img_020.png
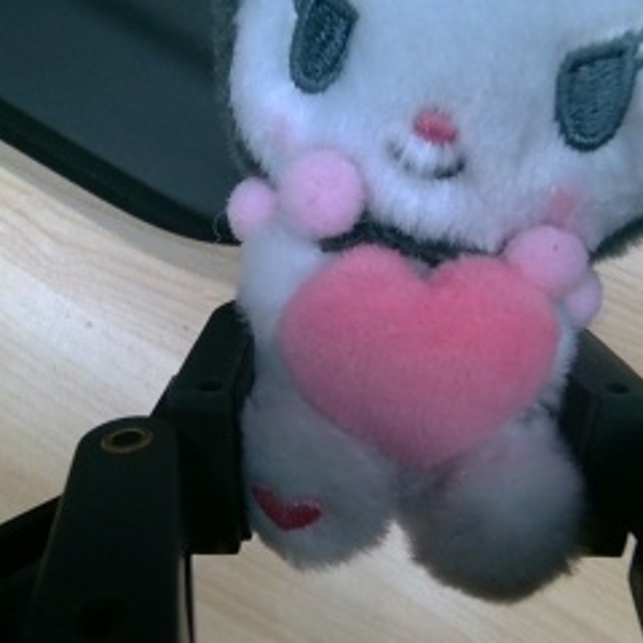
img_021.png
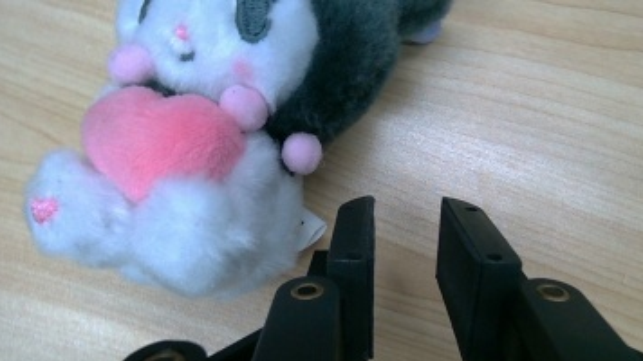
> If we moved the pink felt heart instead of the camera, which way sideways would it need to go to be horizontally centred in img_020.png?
left
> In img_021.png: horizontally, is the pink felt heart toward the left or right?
left
